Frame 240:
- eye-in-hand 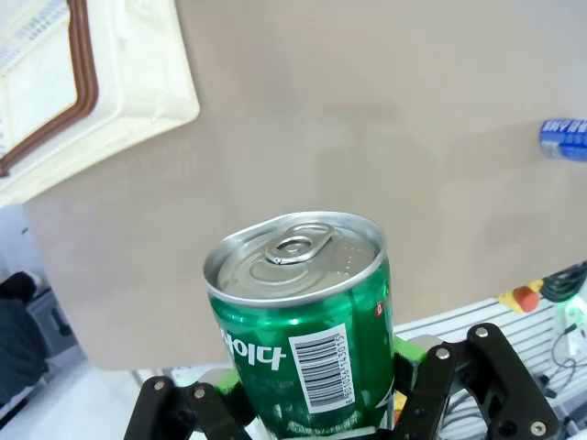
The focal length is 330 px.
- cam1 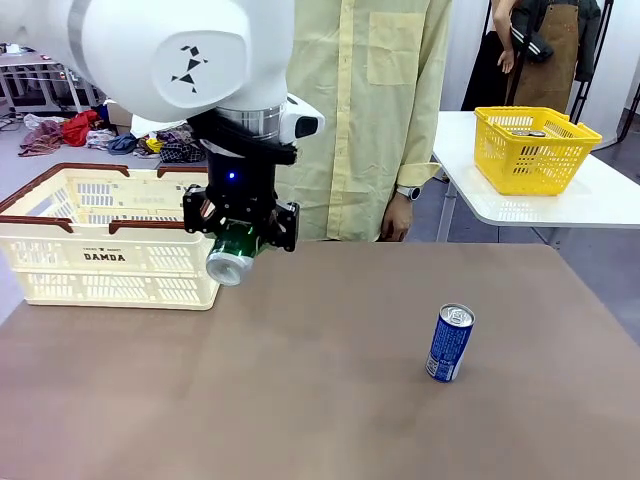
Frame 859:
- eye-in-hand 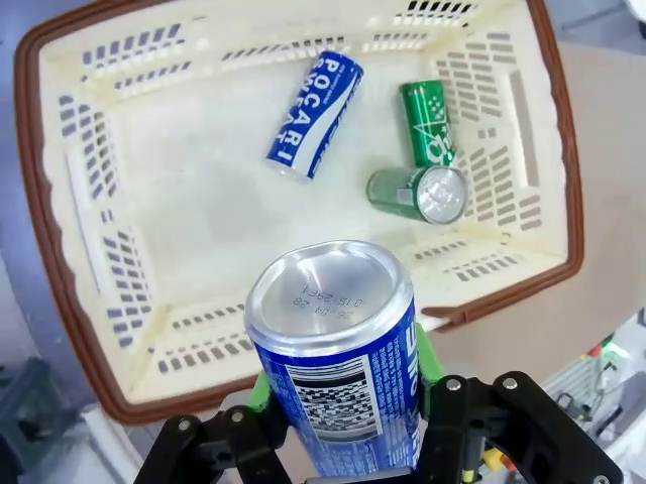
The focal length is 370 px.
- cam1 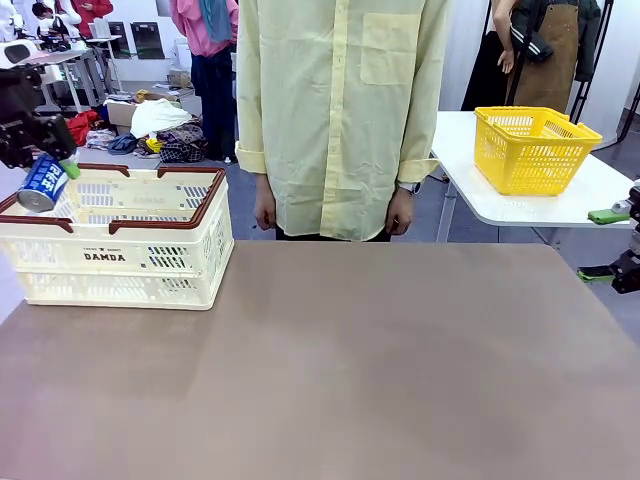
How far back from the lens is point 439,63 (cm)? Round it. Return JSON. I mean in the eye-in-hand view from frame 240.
{"value_cm": 33}

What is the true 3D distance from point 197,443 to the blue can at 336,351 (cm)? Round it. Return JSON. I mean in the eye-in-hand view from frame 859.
{"value_cm": 5}

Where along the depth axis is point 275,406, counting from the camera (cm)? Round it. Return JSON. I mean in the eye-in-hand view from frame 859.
{"value_cm": 11}

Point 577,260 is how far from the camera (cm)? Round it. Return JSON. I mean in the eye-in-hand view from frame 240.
{"value_cm": 37}

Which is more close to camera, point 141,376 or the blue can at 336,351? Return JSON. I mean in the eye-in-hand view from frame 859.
{"value": "blue can at 336,351"}

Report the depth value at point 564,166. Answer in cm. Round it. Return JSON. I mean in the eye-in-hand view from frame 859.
{"value_cm": 25}

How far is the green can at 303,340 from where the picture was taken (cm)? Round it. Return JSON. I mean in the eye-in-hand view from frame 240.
{"value_cm": 9}

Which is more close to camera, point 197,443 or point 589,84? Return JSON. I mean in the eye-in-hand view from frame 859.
{"value": "point 197,443"}

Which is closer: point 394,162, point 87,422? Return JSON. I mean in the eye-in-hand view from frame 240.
{"value": "point 394,162"}

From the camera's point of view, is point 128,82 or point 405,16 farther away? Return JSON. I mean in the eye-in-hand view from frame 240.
{"value": "point 405,16"}

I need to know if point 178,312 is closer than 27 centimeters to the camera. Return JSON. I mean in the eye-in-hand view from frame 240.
{"value": false}

